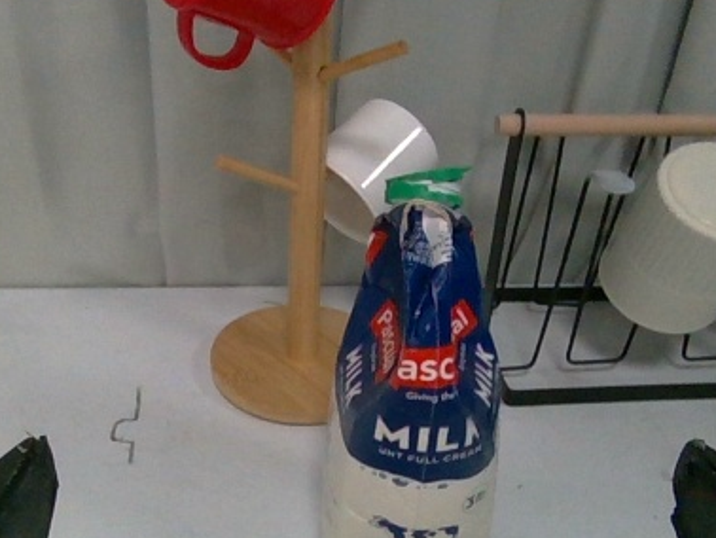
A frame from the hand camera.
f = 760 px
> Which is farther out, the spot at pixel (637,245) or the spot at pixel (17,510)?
spot at pixel (637,245)
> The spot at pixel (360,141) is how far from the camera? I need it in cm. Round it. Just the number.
47
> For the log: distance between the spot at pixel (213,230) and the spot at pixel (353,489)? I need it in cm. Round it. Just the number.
31
